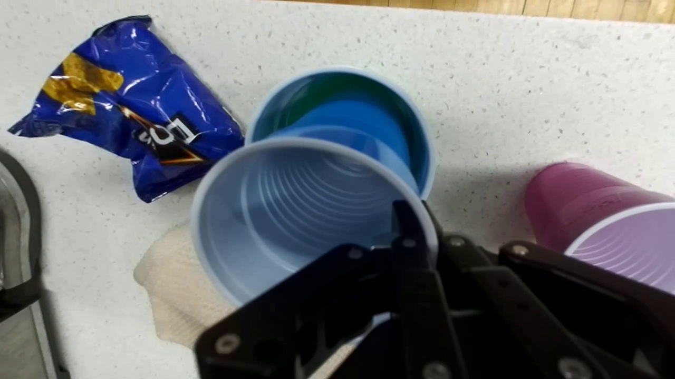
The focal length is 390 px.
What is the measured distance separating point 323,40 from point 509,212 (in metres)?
0.192

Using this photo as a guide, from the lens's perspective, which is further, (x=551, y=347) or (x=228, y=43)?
(x=228, y=43)

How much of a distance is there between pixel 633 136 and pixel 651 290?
217mm

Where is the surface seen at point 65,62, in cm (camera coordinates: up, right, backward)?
(8.4, -18.1, -25.5)

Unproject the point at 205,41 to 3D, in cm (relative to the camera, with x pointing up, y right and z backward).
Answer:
(11.2, -10.1, -29.1)

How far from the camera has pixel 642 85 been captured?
0.255 metres

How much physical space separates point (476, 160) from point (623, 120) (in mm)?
98

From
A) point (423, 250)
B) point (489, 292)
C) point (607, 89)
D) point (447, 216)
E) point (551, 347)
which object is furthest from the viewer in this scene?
point (447, 216)

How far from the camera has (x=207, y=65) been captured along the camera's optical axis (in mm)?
297

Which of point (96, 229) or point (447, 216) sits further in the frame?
point (96, 229)

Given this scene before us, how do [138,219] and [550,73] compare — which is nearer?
[550,73]

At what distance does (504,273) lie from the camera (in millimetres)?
101

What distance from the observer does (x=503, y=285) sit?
3.81 inches

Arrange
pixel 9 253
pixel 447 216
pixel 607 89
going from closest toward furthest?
pixel 607 89
pixel 447 216
pixel 9 253

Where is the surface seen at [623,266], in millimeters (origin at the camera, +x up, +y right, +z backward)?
(-48, 178, -242)

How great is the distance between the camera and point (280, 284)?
10.7cm

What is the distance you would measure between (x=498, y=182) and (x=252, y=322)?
251 mm

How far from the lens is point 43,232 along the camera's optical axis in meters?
0.384

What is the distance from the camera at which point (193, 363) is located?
7.8 centimetres

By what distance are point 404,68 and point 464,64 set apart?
0.041 m

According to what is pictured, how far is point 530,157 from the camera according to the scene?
11.21 inches

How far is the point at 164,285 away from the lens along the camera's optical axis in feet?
1.013

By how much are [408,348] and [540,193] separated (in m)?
0.227
